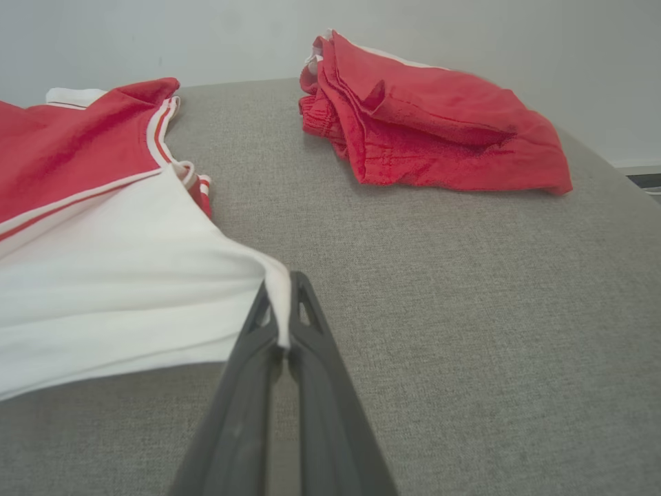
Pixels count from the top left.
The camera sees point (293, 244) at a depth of 19 centimeters.
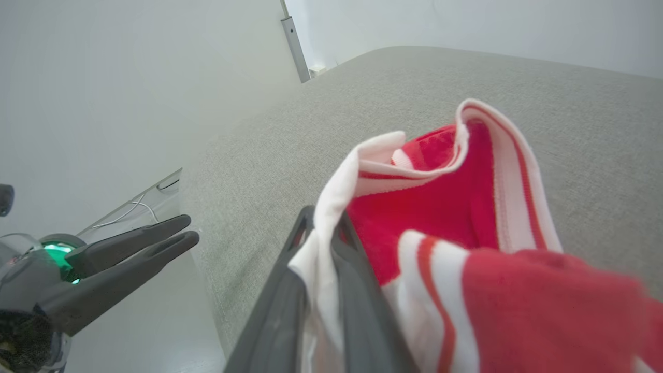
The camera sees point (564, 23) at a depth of 39 centimeters.
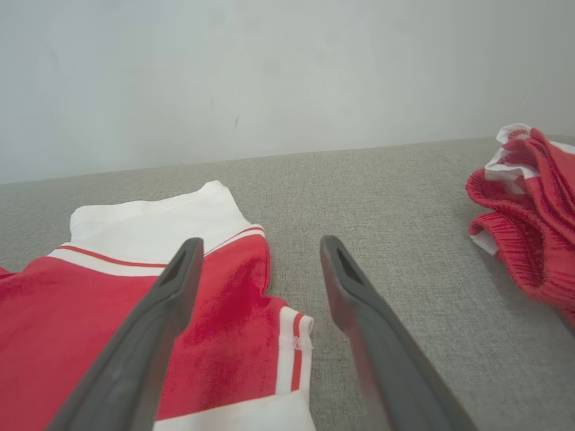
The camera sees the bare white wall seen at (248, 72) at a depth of 43 centimeters.
